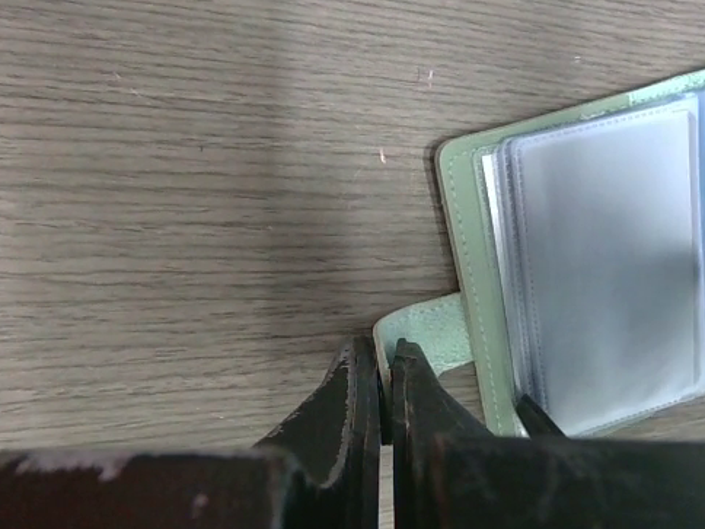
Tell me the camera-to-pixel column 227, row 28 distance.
12.9 cm
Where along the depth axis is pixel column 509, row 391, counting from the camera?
16.2 cm
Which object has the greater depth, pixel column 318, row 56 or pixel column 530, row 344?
Pixel column 530, row 344
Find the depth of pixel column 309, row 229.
14.3 cm
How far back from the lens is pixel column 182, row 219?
13.5 cm
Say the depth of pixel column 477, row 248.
15.2 cm
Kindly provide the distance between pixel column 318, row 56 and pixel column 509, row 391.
10.4 cm
